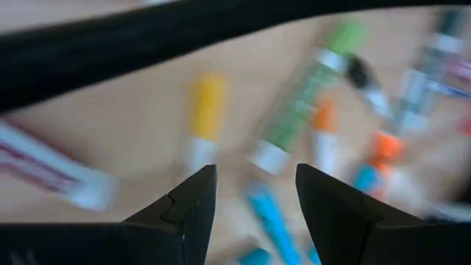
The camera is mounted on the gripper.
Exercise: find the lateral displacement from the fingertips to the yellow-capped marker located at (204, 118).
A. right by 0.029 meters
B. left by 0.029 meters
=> B.
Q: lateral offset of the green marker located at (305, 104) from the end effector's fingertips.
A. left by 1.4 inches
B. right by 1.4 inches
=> B.
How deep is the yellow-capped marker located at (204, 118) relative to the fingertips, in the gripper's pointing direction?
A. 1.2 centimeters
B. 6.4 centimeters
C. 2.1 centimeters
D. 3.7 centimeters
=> D.
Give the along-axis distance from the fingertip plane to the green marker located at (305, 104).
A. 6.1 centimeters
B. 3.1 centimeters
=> A.
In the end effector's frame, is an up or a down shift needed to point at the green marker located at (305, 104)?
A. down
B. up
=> B.
